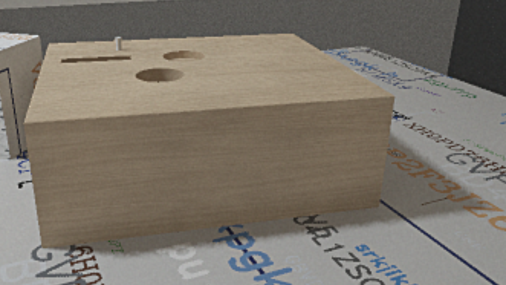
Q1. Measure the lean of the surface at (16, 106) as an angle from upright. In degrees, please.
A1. 0 deg

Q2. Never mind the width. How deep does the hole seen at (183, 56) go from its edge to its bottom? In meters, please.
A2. 0.005 m

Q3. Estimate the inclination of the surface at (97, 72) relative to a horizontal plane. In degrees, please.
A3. 0 deg

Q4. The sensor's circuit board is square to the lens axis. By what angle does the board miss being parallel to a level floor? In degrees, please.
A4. 66 deg

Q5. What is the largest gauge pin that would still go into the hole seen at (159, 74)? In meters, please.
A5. 0.030 m

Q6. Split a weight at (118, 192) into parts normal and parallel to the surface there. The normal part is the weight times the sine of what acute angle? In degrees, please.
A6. 0 deg

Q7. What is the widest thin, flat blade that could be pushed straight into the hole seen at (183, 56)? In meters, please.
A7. 0.030 m

